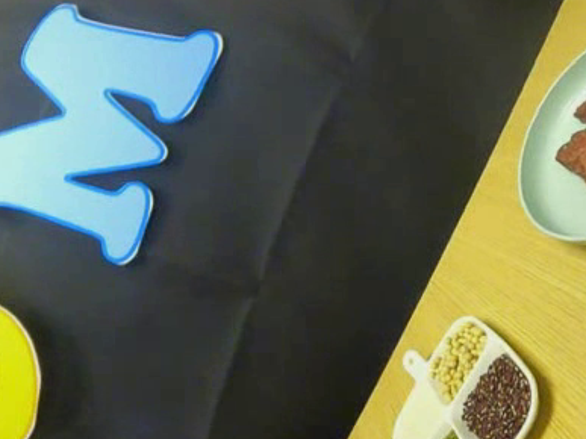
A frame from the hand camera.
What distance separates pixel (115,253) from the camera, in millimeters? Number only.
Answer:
601
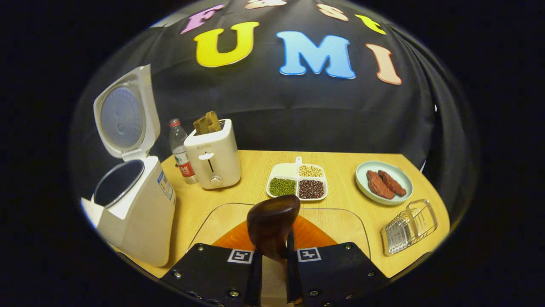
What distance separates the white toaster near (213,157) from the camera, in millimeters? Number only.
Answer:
288
